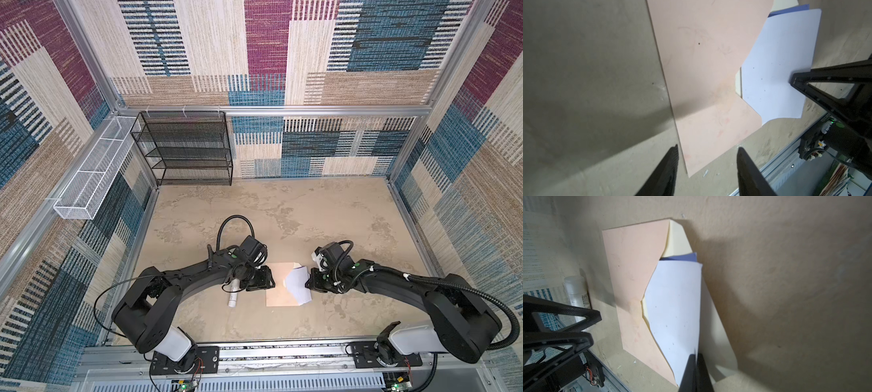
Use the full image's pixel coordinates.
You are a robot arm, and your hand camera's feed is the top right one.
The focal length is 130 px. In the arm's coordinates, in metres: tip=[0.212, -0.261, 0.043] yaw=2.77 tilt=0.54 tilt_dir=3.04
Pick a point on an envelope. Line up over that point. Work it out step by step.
Envelope: pixel (705, 46)
Spot straight below the gripper: (686, 127)
Offset right in the picture ~ 0.017 m
Offset up in the picture ~ 0.068 m
Picture right, in the arm's axes = (cos(yaw), sin(yaw)) = (cos(2.77), sin(2.77)) = (-0.932, 0.363)
Picture up, in the arm's axes = (-sin(yaw), cos(yaw)) = (-0.363, -0.932)
Move = offset right * picture right + offset up * picture up = 0.017 * (-0.932, 0.363) + 0.068 * (-0.363, -0.932) = (-0.041, -0.057) m
Target = tip + move = (0.212, -0.261) + (-0.041, -0.057) = (0.171, -0.318) m
Length of the move = sqrt((-0.041)**2 + (-0.057)**2) = 0.070 m
Lined up already (within 0.02 m)? 0.070 >= 0.02, so no
